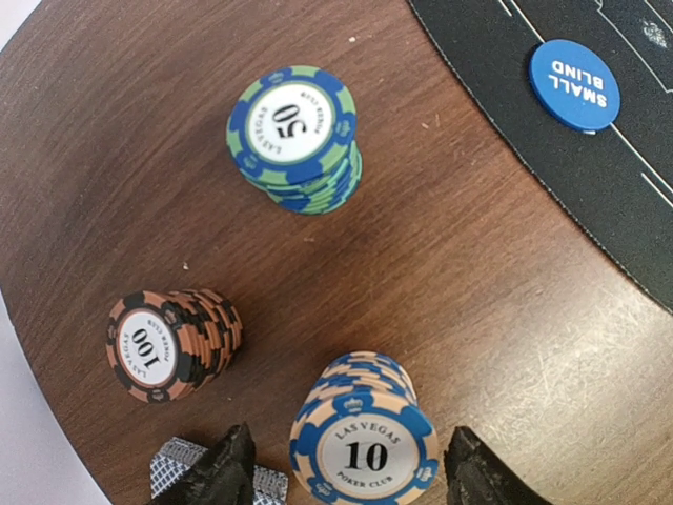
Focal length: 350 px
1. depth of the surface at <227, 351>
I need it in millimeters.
~130 mm
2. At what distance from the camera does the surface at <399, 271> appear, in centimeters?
~14 cm
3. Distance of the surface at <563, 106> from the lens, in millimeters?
~125 mm
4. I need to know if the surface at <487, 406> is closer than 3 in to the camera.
no
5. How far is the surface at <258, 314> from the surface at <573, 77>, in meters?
~0.18 m
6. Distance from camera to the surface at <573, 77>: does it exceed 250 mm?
no
